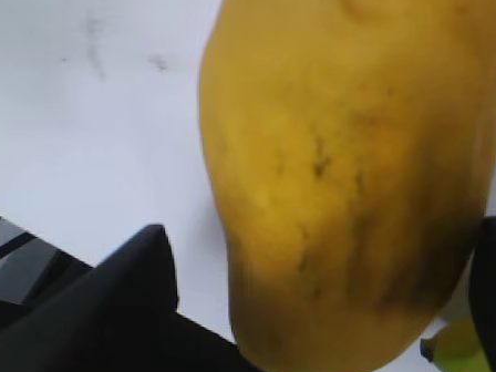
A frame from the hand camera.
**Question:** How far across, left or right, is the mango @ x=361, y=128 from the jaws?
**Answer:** right by 0.006 m

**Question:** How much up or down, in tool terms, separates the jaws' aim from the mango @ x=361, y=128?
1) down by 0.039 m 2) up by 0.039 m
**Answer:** 2) up by 0.039 m

